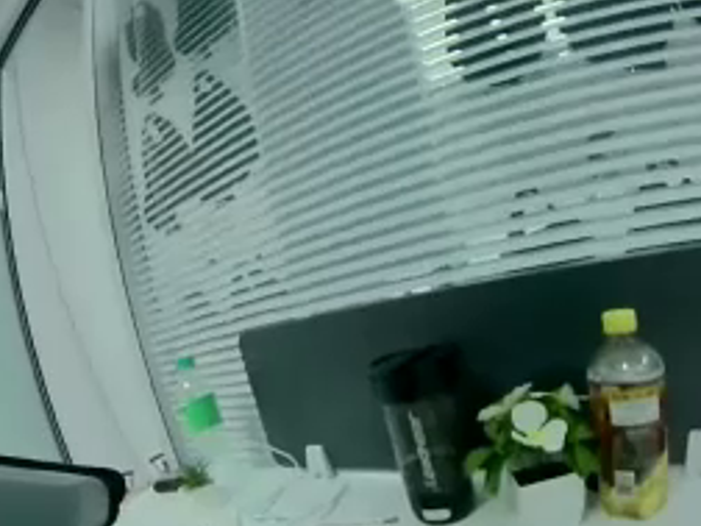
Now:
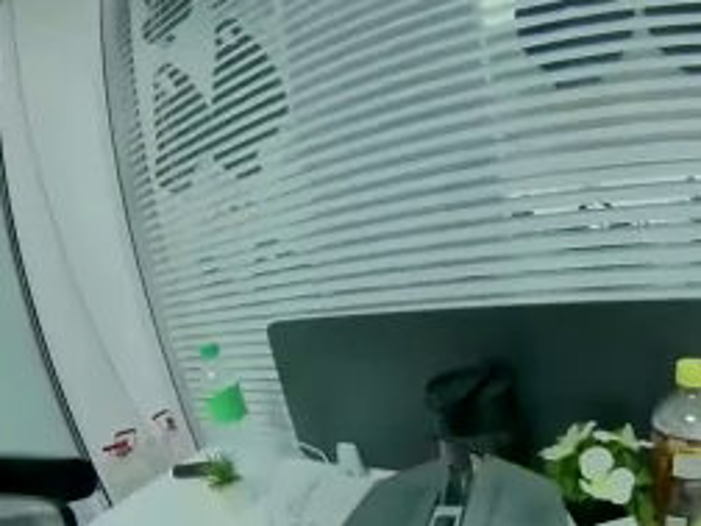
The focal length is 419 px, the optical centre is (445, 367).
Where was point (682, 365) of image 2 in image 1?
[609, 315]
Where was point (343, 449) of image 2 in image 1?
[311, 452]
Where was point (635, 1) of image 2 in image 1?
[549, 6]
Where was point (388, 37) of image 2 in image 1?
[339, 68]
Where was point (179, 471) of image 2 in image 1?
[159, 487]
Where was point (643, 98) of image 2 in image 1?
[563, 90]
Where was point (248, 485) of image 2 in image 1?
[220, 488]
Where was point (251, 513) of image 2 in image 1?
[220, 512]
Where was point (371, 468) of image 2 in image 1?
[339, 470]
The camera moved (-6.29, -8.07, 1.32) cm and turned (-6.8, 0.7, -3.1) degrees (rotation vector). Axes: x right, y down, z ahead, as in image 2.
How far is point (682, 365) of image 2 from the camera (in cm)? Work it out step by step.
In image 1: (609, 315)
Lens distortion: too large to triangulate
Estimated depth ≈ 34.8 cm
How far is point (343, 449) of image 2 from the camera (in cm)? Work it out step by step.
In image 1: (311, 452)
Lens distortion: small
With the camera's turn undone = (311, 452) rotated by (6.8, -0.7, 3.1) degrees = (304, 394)
Parallax in y = 394 − 449 = -55 px
Pixels from centre = 394 − 367 = 27 px
Depth = (focal length × move down − pixels from centre × move ahead) ÷ parallax = (419 × (-8.07) − 27 × 1.32) ÷ (-55) = (-3381.33 − 35.64) ÷ (-55) = -3416.97 ÷ (-55) = 62.1 cm
